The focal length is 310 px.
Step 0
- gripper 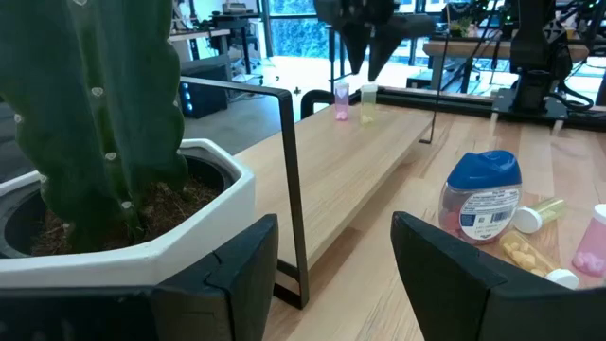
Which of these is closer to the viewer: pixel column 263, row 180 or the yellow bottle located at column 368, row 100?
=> pixel column 263, row 180
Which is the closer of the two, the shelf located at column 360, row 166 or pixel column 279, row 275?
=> pixel column 279, row 275
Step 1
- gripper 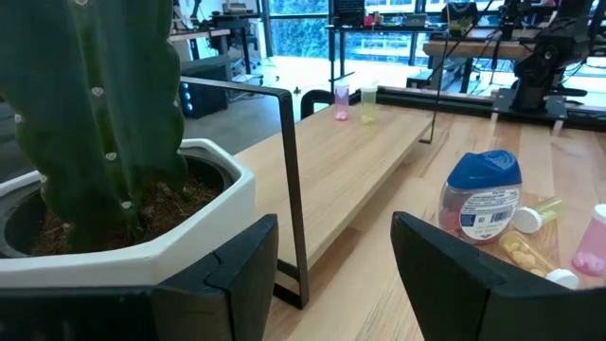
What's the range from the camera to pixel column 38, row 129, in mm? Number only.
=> 126
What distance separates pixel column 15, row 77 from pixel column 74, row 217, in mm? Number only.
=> 66
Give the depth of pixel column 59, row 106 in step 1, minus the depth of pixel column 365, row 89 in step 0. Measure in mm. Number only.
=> -378
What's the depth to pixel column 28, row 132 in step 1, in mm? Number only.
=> 124
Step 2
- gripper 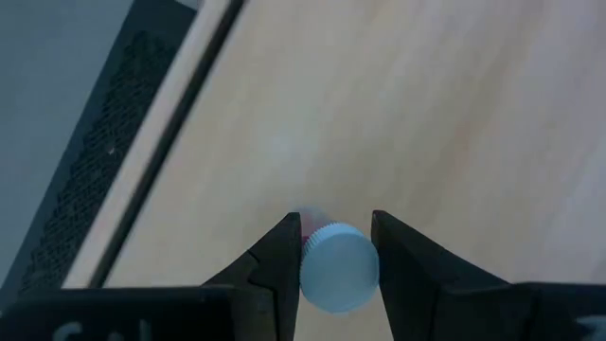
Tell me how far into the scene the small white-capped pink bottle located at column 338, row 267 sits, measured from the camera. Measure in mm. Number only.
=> 93
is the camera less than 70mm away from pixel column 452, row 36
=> no
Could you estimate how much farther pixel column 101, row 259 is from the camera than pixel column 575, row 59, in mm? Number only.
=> 49
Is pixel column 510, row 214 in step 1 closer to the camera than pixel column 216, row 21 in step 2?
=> no
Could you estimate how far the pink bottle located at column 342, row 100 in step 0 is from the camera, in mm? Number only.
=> 530
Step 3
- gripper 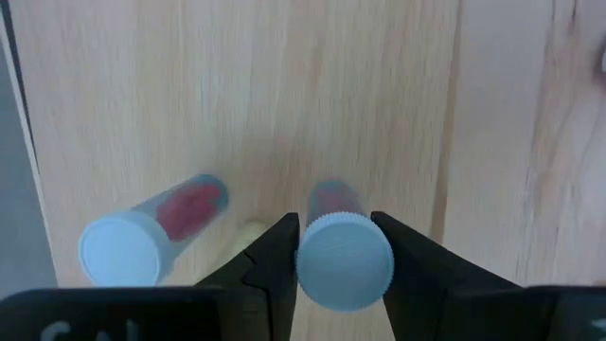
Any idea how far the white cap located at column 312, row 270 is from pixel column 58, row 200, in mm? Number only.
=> 156
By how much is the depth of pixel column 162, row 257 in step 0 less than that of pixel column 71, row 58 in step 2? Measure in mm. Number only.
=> 1010
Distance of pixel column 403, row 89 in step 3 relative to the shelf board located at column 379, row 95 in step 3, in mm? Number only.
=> 10
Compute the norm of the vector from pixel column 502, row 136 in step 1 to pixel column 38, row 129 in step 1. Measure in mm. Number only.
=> 639
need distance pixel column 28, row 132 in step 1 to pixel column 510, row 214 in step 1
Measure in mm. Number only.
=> 367
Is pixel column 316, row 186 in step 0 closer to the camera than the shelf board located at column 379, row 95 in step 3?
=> no
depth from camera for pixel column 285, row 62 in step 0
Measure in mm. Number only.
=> 4490
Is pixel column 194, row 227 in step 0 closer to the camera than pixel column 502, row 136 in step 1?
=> yes
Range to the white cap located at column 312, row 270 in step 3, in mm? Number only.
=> 77
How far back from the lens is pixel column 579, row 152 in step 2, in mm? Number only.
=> 154
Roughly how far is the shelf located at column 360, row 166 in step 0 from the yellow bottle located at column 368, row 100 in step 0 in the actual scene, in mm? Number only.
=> 183
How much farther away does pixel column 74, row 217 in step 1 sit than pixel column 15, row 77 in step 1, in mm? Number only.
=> 32
